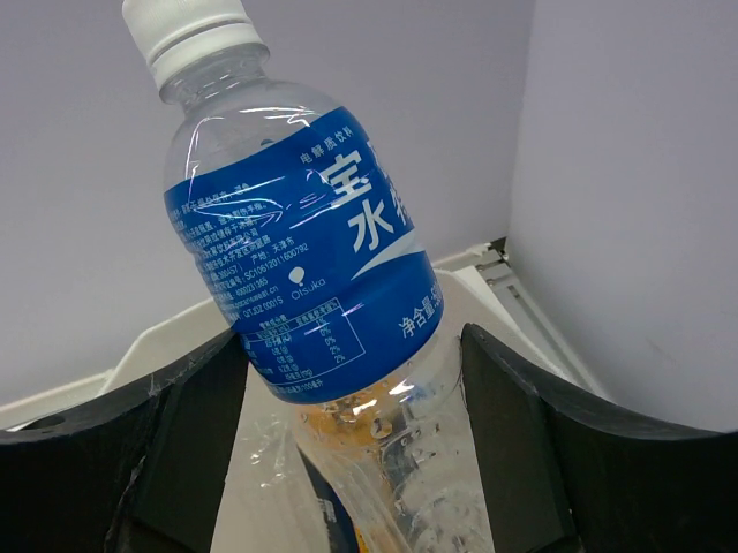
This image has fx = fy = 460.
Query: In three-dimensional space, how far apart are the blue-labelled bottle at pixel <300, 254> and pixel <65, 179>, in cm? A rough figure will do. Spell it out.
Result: Thirty-nine centimetres.
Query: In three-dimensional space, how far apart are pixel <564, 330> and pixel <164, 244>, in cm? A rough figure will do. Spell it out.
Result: Forty-seven centimetres.
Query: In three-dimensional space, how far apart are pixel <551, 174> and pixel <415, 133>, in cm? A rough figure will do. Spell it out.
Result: Fifteen centimetres.
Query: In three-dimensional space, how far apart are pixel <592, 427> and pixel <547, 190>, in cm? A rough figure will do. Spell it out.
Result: Forty-nine centimetres.
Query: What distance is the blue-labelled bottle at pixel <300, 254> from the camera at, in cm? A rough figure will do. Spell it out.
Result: Twelve centimetres.
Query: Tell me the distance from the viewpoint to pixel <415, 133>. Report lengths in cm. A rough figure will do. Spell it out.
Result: Forty-nine centimetres.
